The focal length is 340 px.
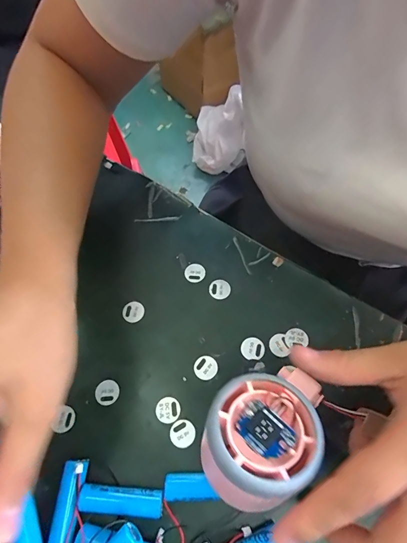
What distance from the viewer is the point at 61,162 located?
0.797ft

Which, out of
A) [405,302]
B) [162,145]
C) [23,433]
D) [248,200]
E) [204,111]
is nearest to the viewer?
[23,433]

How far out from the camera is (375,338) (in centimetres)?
24.1

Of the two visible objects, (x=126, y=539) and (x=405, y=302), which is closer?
(x=126, y=539)

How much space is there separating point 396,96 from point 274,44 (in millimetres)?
71

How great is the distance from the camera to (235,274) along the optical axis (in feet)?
0.889

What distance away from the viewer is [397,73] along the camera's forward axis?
0.165 metres

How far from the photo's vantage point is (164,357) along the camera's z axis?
24.6cm

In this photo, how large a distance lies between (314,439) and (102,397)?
0.469 ft

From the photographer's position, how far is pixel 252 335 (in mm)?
249

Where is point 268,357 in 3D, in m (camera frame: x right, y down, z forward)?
(0.047, 0.061, 0.241)

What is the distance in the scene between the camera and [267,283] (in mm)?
267

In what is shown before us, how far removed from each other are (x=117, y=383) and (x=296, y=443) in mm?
128

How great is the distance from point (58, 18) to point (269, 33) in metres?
0.158

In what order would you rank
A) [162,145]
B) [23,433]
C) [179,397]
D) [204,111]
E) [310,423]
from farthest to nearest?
[162,145], [204,111], [179,397], [310,423], [23,433]

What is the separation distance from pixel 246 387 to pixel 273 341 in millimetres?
67

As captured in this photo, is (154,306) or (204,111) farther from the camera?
(204,111)

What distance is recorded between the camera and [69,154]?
251mm

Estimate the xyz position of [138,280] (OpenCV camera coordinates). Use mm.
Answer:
(-53, 7, 273)

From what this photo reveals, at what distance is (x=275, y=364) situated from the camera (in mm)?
238

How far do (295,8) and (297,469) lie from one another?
22.4cm

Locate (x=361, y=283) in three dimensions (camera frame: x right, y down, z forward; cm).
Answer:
(15.7, 1.2, 33.5)

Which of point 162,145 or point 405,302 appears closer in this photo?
point 405,302
